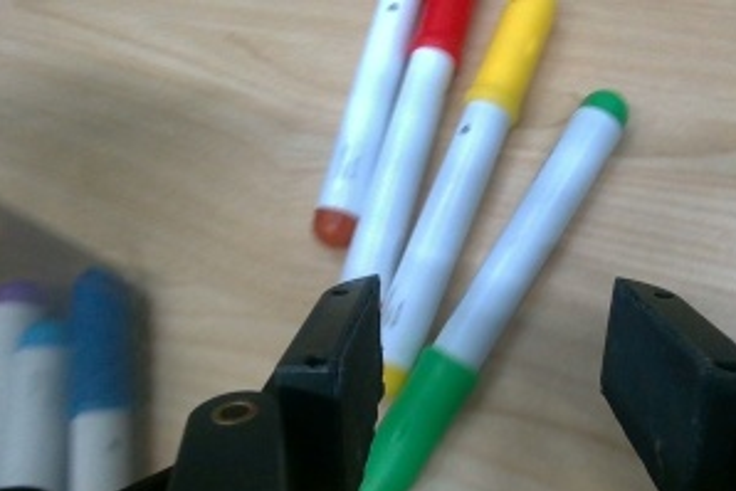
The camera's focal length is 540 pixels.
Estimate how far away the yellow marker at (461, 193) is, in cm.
16.0
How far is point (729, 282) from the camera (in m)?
0.145
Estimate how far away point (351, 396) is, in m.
0.080
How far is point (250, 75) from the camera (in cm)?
20.0
